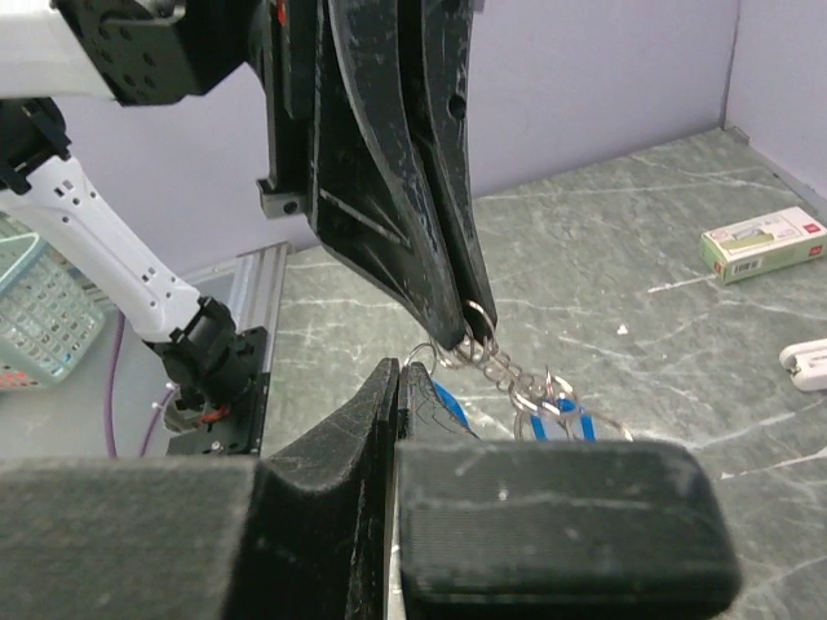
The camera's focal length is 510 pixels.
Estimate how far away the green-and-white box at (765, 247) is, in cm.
57.6
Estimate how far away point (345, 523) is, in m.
0.049
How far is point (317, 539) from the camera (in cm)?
4.9
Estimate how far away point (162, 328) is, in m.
0.521
